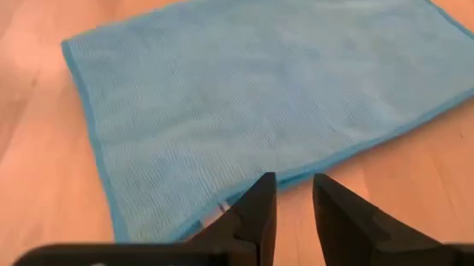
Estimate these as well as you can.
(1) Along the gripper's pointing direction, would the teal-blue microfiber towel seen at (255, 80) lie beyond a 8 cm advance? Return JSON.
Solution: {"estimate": true}
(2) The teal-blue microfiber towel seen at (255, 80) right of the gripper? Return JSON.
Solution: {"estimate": false}
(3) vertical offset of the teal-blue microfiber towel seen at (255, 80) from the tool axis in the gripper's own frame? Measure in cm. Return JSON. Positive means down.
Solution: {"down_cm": -2.4}
